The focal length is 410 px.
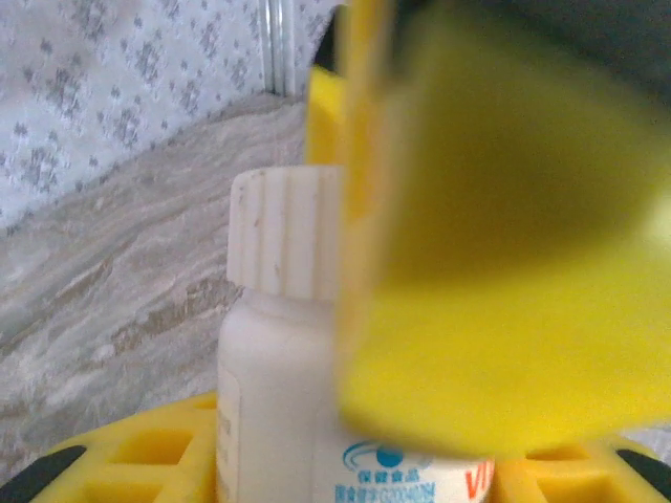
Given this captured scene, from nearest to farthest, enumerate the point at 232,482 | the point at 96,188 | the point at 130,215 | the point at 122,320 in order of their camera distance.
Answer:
the point at 232,482 < the point at 122,320 < the point at 130,215 < the point at 96,188

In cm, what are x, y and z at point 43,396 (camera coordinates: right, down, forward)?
(-21.3, 10.4, 29.2)

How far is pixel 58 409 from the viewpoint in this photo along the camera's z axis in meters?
0.285

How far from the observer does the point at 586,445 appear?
6.1 centimetres

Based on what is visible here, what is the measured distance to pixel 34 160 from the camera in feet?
1.415

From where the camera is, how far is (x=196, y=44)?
0.574 meters

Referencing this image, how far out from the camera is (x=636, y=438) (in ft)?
0.953

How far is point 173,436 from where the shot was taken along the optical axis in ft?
0.223

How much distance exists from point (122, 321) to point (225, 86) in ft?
1.483

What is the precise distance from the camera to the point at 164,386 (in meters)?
0.303

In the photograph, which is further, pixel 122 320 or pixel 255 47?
pixel 255 47

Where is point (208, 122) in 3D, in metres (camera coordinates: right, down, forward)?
(-0.202, -0.198, 0.625)

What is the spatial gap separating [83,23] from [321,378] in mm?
536

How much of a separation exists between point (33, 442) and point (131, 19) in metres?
0.453

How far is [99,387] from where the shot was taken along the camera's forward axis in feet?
0.980

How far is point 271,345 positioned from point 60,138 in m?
0.519

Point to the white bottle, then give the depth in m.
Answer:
(278, 356), 0.047 m

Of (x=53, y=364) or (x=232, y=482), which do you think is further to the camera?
(x=53, y=364)
